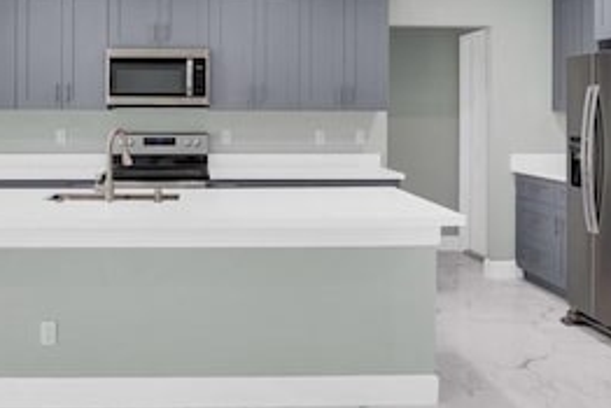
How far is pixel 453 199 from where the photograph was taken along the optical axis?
6.74 m

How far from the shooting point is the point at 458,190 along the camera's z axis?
6689 millimetres

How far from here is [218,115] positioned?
17.2 feet

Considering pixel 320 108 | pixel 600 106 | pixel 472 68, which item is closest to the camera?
pixel 600 106

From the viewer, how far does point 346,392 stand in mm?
3238

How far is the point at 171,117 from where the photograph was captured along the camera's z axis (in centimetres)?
514

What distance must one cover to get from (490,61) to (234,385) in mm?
3590

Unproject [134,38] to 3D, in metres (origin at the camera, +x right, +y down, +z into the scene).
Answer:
(-1.21, -1.16, 4.80)

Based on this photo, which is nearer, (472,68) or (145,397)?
(145,397)

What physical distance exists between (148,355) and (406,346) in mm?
1118

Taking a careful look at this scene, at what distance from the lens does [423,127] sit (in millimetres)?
6614

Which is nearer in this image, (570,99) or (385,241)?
(385,241)

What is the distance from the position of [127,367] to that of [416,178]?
408 centimetres

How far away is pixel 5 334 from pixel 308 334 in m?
1.29

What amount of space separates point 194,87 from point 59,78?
958 mm

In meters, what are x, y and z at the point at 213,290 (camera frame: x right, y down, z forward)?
(-0.41, 0.36, 3.10)

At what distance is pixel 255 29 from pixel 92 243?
8.37 ft

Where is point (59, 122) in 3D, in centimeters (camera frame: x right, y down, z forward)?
(-182, -60, 505)

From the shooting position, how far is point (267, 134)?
534 cm

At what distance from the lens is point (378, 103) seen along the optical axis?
517 centimetres

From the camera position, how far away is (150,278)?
306 cm

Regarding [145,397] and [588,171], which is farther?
[588,171]

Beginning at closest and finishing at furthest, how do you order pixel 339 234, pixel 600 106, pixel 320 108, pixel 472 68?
1. pixel 339 234
2. pixel 600 106
3. pixel 320 108
4. pixel 472 68
